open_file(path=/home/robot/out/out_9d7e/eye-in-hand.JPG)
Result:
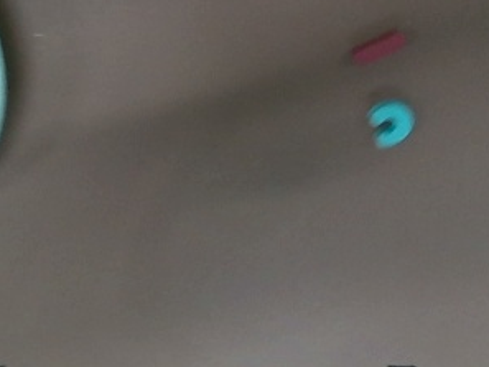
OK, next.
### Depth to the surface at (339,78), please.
around 34.4 centimetres

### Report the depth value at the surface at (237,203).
around 37.5 centimetres

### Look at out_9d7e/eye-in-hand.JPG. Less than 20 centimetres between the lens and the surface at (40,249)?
no

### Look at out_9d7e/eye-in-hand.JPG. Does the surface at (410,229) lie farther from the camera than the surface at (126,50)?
yes

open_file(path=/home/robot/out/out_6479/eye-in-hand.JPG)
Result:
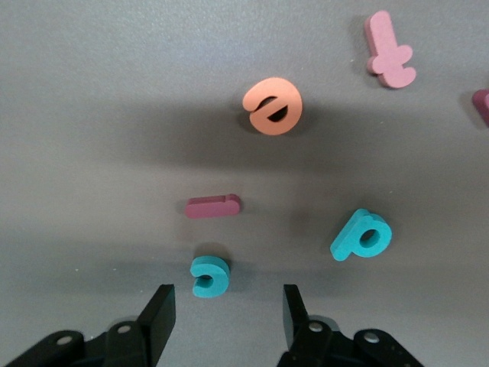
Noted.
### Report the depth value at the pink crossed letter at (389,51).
around 12.5 centimetres

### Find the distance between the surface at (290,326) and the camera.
around 13.0 centimetres

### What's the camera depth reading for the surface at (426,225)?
around 16.6 centimetres

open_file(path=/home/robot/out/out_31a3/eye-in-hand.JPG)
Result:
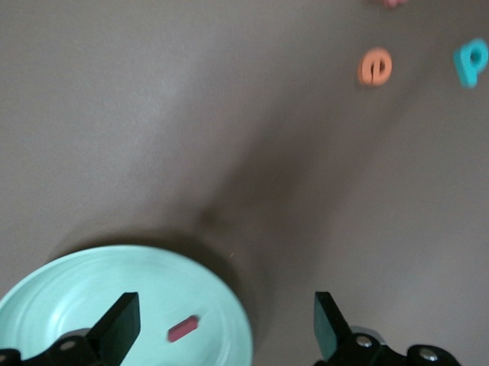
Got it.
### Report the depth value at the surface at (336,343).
around 11.4 centimetres

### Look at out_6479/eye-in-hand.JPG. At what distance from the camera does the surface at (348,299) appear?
around 18.4 centimetres

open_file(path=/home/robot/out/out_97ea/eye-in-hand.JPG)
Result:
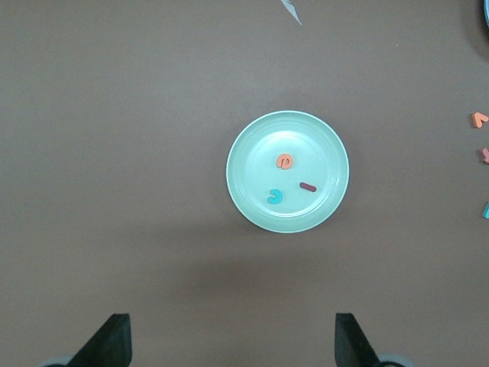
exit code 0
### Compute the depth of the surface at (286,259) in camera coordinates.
around 59.3 centimetres

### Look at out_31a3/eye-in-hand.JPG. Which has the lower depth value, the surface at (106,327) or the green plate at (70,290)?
the surface at (106,327)

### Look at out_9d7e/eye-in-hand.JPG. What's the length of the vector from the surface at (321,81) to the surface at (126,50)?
around 10.5 centimetres

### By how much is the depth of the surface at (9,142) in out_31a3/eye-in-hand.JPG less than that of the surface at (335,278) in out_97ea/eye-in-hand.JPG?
39.2 centimetres

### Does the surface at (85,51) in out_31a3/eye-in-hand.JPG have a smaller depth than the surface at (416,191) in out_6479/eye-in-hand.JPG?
no

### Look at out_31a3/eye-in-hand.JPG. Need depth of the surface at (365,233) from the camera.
around 26.6 centimetres

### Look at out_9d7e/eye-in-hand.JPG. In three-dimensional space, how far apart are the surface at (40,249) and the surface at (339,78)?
around 19.9 centimetres

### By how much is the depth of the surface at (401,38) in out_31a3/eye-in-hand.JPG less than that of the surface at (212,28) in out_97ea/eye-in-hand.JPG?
31.5 centimetres

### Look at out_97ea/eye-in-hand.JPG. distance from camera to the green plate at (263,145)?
around 56.4 centimetres

